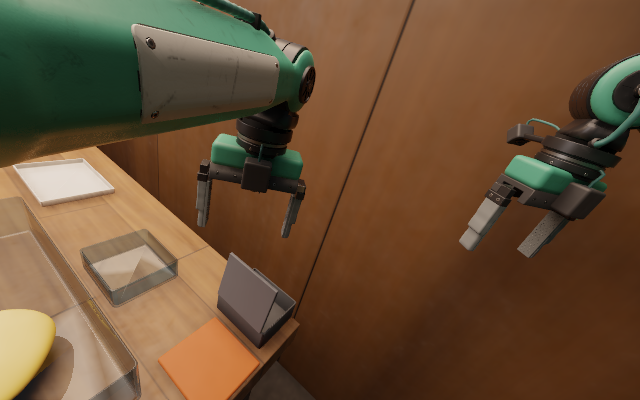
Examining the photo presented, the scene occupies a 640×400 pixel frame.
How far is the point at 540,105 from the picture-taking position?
1.416 feet

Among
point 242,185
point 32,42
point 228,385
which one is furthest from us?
point 228,385

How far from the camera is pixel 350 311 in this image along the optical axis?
2.624ft

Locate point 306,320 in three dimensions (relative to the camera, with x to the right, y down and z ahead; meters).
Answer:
(-0.052, 0.467, 0.933)

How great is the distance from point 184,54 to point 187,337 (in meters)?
0.48

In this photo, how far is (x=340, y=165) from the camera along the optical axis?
2.227 feet

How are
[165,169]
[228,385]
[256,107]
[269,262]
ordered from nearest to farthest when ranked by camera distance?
[256,107] → [228,385] → [269,262] → [165,169]

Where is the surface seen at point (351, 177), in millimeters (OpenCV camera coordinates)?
(88, -63, 670)

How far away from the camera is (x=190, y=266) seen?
0.57 meters

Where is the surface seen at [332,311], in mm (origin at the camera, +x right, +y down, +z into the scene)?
(44, 391, 845)

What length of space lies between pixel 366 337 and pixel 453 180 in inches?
22.69

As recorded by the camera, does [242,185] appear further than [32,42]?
Yes

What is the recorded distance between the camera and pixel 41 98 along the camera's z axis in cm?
7.4

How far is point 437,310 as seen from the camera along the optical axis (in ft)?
2.09

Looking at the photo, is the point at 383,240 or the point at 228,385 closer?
the point at 228,385

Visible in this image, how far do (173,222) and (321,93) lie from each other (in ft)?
1.80

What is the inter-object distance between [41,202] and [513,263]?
3.644 ft

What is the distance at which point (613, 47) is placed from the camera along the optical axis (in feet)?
1.22

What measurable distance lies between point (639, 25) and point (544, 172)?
33.1 cm

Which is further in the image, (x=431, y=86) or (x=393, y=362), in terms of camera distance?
(x=393, y=362)

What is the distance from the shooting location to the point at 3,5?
0.204 ft

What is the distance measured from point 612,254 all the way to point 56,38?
0.72m

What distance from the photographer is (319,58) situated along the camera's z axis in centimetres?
63.0
